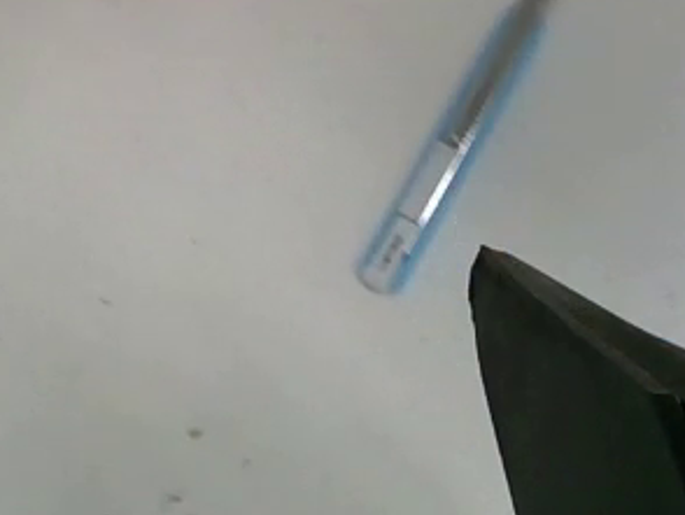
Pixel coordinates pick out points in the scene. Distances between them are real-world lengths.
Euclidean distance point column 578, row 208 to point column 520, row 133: 3.6 cm
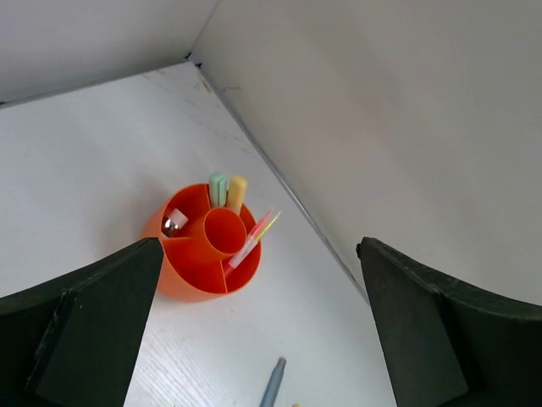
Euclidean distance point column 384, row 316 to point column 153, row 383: 37.8 cm
